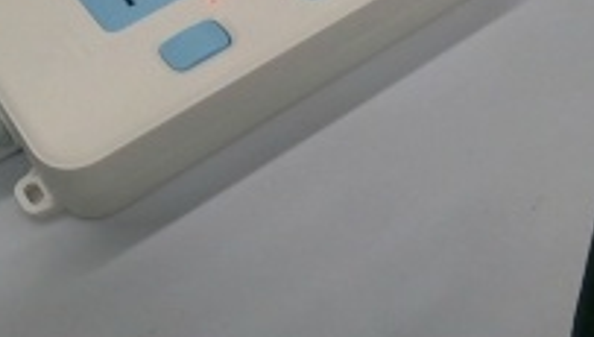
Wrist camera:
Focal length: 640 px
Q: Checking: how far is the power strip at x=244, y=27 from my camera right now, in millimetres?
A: I'd estimate 170 millimetres.
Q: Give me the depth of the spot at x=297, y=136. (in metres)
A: Roughly 0.187 metres from the viewpoint.
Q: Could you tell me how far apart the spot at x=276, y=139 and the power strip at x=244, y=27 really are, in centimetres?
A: Close to 3.4 centimetres.
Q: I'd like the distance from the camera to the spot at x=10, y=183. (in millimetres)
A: Looks like 174 millimetres.
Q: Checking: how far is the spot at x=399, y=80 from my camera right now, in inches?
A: Depth: 7.8 inches.
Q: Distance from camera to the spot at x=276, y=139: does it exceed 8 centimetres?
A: yes
